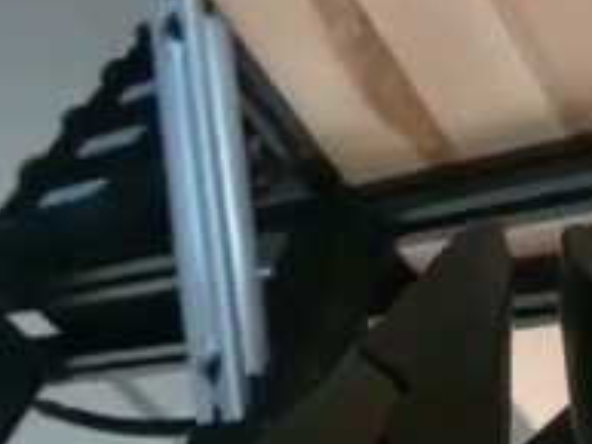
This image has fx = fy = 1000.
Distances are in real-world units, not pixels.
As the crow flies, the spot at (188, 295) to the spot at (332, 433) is twenty-nine centimetres.
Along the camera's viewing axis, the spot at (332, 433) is six centimetres out.
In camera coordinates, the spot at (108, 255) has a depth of forty-eight centimetres.
